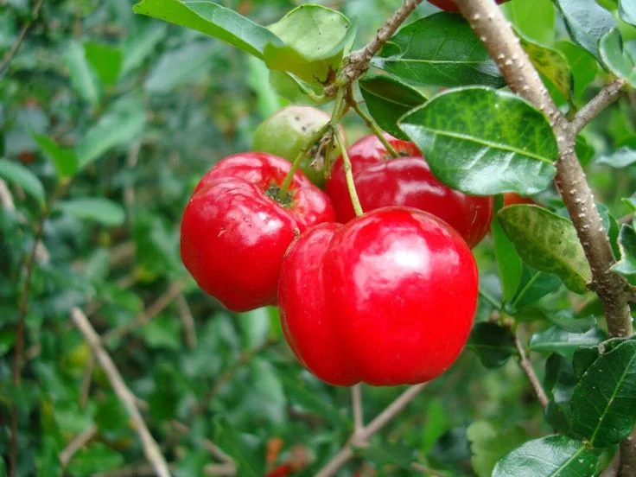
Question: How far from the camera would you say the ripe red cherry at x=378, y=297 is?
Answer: It's roughly 12.0 cm from the lens.

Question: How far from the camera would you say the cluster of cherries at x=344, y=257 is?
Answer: It's roughly 12.2 cm from the lens.

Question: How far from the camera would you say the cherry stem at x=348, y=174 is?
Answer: It's roughly 13.2 cm from the lens.

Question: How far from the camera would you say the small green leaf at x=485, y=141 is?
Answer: It's roughly 12.0 cm from the lens.

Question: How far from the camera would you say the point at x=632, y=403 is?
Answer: It's roughly 12.8 cm from the lens.

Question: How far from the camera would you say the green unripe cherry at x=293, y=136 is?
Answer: It's roughly 15.8 cm from the lens.

